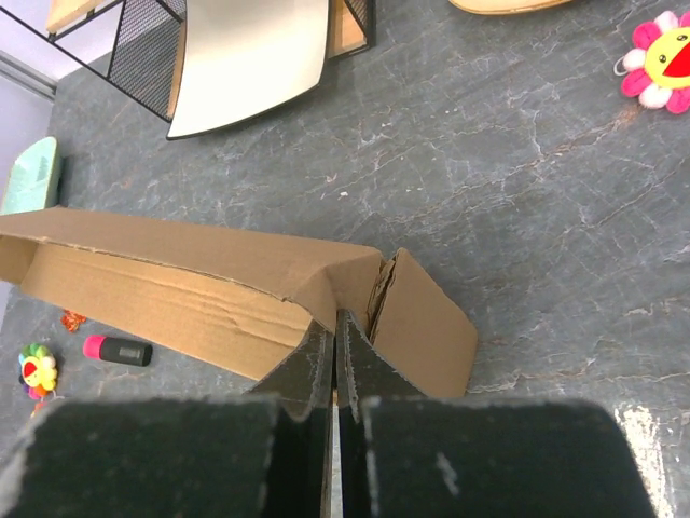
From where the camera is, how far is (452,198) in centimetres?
34.7

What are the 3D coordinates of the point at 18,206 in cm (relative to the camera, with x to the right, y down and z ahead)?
(-52.0, -8.6, 66.7)

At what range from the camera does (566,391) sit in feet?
0.904

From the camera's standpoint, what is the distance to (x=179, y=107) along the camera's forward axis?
50.2 centimetres

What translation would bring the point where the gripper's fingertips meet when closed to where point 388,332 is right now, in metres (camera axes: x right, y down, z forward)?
(0.020, 0.008, 0.016)

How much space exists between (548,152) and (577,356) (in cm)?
15.2

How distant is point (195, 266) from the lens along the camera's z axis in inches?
5.73

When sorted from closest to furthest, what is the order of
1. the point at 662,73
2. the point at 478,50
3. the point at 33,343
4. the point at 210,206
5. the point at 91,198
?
the point at 662,73
the point at 478,50
the point at 210,206
the point at 33,343
the point at 91,198

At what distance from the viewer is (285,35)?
1.490ft

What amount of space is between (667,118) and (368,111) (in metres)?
0.239

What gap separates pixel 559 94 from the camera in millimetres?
325

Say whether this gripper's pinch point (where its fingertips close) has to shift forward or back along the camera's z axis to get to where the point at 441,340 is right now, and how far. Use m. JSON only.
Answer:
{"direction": "forward", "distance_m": 0.077}

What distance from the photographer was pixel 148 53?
25.13 inches

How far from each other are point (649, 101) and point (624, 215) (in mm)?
79

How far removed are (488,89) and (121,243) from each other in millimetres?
313

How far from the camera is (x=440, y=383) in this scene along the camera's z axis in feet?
0.775

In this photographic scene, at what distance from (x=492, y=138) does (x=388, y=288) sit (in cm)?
23.7

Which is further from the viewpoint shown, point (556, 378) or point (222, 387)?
point (222, 387)

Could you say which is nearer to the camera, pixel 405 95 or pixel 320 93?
pixel 405 95

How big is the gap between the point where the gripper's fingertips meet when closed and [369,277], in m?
0.019

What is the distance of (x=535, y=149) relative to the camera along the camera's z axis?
324 millimetres

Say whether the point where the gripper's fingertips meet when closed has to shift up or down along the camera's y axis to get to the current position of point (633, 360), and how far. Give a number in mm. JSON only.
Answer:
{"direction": "down", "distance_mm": 43}

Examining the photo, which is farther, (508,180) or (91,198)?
(91,198)

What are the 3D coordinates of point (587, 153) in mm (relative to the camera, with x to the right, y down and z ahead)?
(178, -78, 305)

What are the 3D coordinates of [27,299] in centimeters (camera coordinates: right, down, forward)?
(-47.8, 5.9, 63.1)

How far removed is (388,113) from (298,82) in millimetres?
97

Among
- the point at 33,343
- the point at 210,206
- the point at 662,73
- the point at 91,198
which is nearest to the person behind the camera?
the point at 662,73
